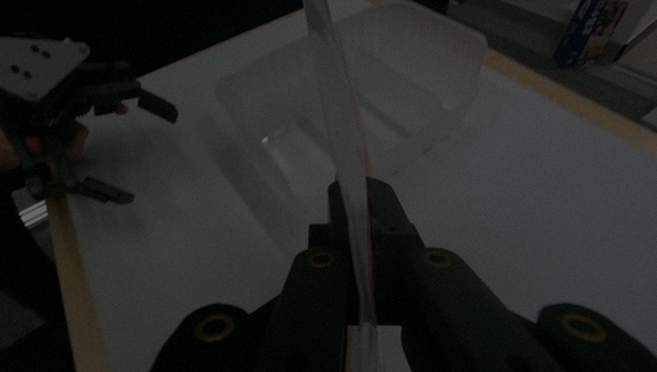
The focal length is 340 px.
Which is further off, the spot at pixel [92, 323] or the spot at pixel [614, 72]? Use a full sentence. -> Between the spot at pixel [92, 323] and the spot at pixel [614, 72], the one lying at greater depth is the spot at pixel [614, 72].
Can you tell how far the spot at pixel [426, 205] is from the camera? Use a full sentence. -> The distance from the camera to the spot at pixel [426, 205] is 12.6 inches.
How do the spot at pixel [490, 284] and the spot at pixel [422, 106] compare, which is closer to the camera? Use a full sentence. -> Between the spot at pixel [490, 284] and the spot at pixel [422, 106], the one more in the foreground is the spot at pixel [490, 284].
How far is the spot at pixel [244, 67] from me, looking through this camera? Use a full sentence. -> The distance from the camera to the spot at pixel [244, 67] is 12.4 inches.
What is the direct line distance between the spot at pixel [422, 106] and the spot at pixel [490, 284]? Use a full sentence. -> The spot at pixel [422, 106] and the spot at pixel [490, 284] are 7.0 inches apart.
